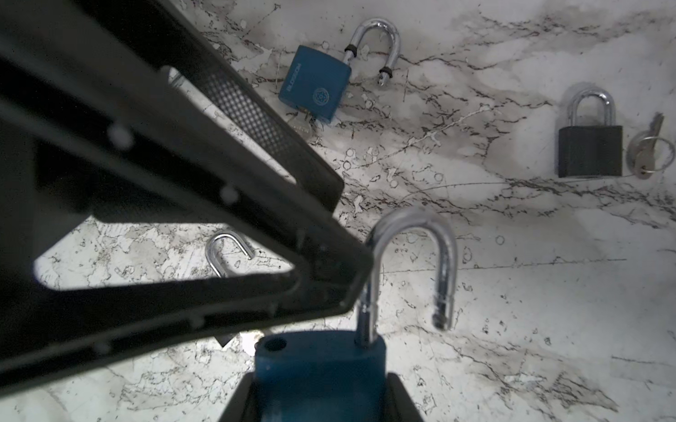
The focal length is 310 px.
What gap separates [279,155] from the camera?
91 mm

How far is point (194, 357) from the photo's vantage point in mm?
205

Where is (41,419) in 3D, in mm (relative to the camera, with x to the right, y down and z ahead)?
(-217, 143, 210)

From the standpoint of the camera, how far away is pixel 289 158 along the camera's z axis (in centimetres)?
9.1

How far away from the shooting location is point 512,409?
195mm

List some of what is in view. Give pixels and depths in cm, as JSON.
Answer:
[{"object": "ringed key", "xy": [650, 151], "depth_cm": 19.2}, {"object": "black padlock", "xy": [589, 150], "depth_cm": 18.6}, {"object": "blue padlock", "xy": [321, 409], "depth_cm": 7.7}, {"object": "marble table", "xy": [563, 334], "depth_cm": 19.4}]

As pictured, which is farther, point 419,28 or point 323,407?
point 419,28

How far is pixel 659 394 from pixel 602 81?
0.598ft

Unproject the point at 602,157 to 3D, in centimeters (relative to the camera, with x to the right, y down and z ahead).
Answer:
(15.4, -2.9, 18.5)

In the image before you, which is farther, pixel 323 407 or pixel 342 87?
pixel 342 87

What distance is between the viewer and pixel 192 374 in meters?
0.205

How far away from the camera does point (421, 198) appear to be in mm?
201

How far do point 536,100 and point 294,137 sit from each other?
181 millimetres

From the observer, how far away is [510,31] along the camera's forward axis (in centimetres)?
20.1

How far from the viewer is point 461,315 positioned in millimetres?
198

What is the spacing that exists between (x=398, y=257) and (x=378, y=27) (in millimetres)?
143

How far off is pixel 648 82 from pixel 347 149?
0.615ft
